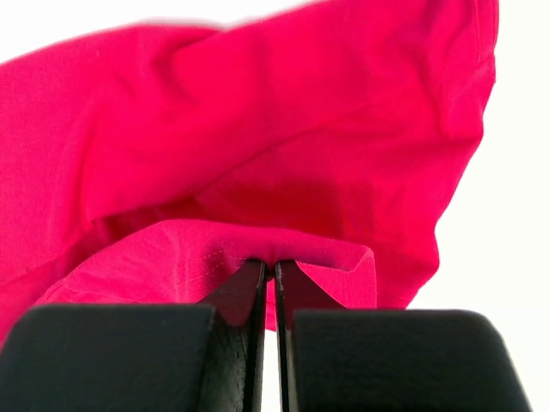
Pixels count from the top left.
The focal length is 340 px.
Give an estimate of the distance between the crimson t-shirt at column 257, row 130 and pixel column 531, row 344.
Approx. 27.4 centimeters.
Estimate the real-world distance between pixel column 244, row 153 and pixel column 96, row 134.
Approx. 10.6 centimeters.
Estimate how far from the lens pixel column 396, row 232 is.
Approx. 21.3 centimeters.
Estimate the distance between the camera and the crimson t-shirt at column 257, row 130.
Approx. 21.8 centimeters.
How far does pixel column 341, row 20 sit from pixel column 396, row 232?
Approx. 13.1 centimeters.
